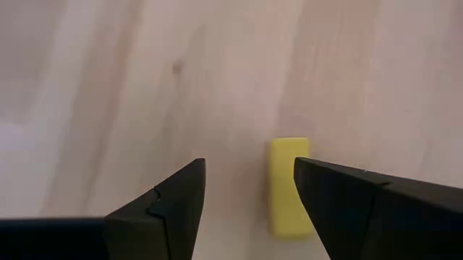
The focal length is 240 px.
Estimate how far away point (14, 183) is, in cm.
12.6
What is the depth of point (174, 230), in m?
0.066
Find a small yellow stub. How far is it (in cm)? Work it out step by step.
Pixel: (289, 187)
Endpoints: (287, 137), (291, 238)
Size in pixels = √((291 − 287)² + (238 − 137)²) = 101 px
Actual size ≈ 5.3 cm
Depth = focal length × actual size ÷ size in pixels = 240 × 5.3 ÷ 101 = 12.6 cm
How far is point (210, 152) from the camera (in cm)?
13.0
